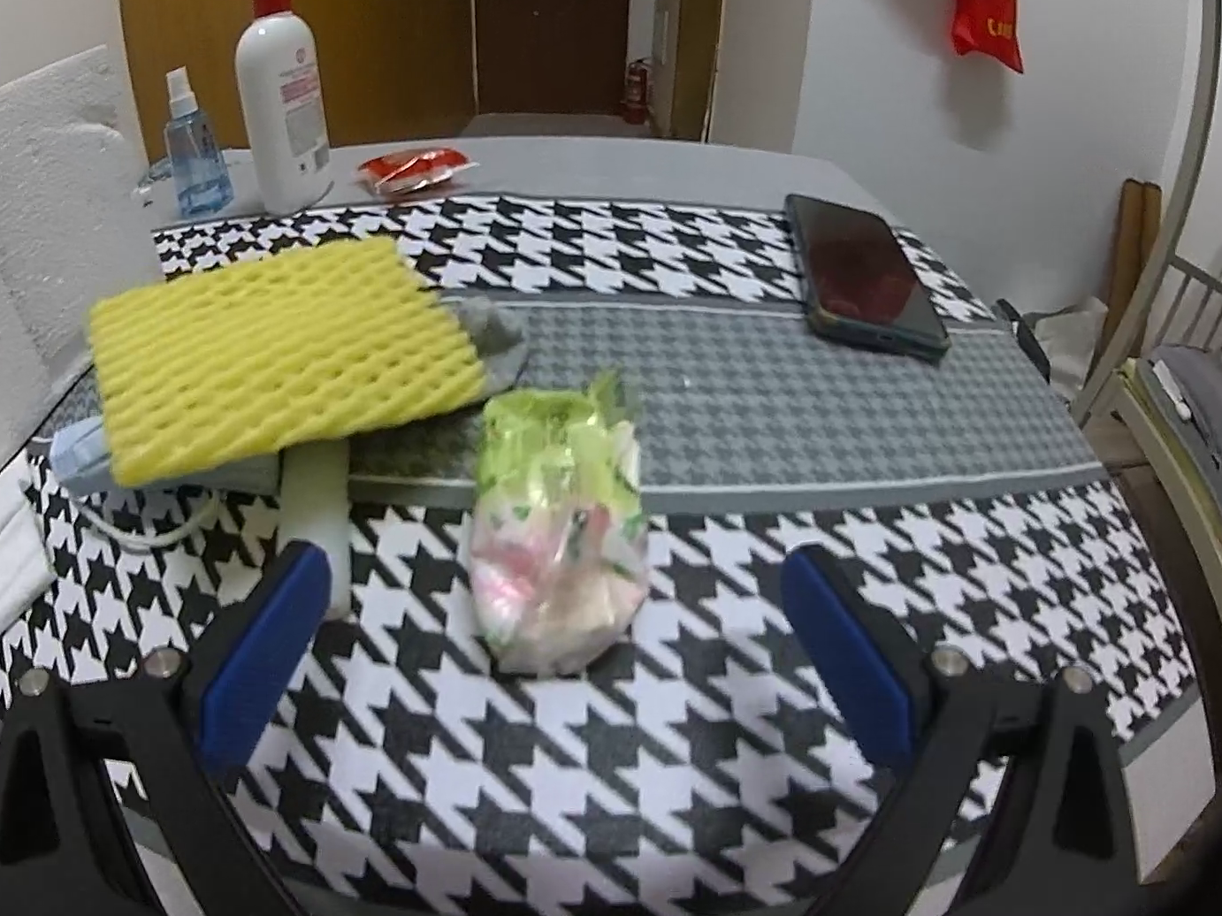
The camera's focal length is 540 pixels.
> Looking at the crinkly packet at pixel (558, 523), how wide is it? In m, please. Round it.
0.04
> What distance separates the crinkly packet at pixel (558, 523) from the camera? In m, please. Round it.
0.12
